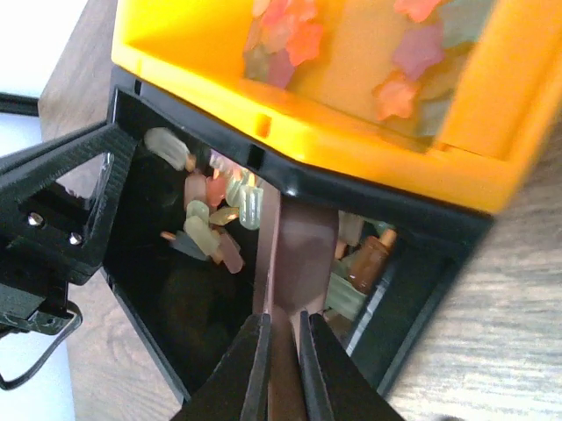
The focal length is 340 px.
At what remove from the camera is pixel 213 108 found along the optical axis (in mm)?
120

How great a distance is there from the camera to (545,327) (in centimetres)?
12.1

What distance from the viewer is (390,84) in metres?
0.15

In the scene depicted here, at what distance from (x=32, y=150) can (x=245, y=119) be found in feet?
0.49

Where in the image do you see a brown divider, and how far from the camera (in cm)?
[294,254], 10.4 cm

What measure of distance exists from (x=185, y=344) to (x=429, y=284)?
0.12 meters

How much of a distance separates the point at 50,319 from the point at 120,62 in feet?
0.44

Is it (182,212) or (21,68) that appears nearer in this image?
(182,212)

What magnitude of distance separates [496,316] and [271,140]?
0.11 metres

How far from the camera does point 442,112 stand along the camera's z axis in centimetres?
13.4

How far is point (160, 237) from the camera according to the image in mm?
232

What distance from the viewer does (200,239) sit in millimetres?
215

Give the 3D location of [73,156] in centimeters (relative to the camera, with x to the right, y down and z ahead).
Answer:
(-10.6, -2.8, 17.5)

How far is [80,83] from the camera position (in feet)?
1.51

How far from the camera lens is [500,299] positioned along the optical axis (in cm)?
13.0

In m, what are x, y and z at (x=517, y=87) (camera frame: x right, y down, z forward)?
(0.061, -0.031, 0.086)
